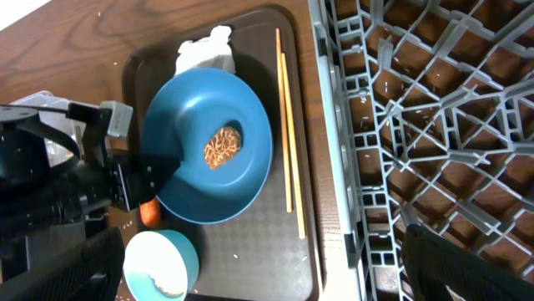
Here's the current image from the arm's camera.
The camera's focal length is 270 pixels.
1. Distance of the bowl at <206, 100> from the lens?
39.4 centimeters
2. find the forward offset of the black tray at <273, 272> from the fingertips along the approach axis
19.2 centimeters
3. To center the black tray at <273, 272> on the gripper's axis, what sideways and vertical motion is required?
right: 1.1 centimeters; down: 23.2 centimeters
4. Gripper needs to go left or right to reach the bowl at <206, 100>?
left
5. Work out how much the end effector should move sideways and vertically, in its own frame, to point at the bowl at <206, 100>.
left: 8.6 centimeters; down: 2.9 centimeters
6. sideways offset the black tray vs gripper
right: 1.1 centimeters
